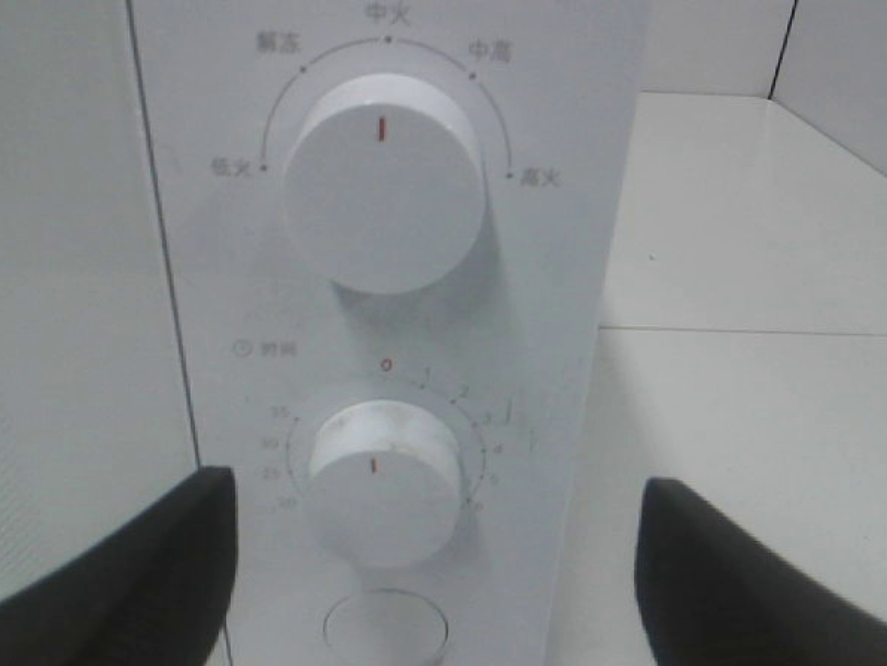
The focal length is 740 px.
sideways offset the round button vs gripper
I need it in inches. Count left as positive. +0.5
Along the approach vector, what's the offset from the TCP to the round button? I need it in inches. 2.0
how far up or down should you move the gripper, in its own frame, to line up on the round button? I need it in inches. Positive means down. +2.8
